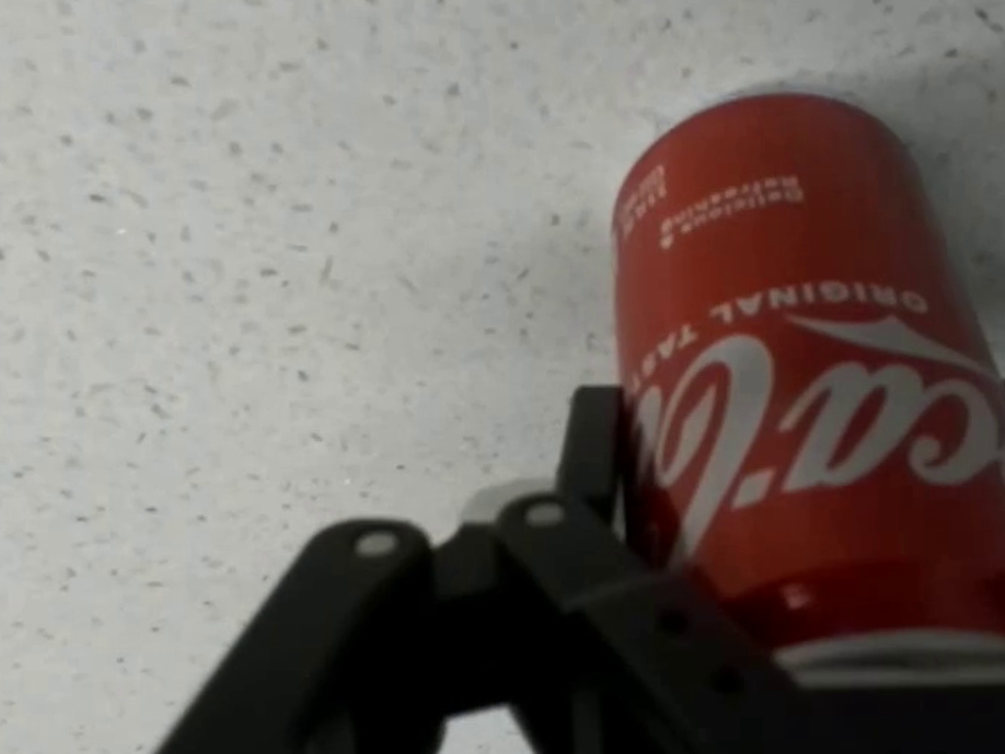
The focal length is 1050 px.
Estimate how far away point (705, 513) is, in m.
0.131
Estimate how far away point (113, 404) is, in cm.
22.8
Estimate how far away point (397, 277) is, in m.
0.206
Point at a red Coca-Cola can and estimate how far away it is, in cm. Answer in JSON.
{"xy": [835, 485], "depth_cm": 12.5}
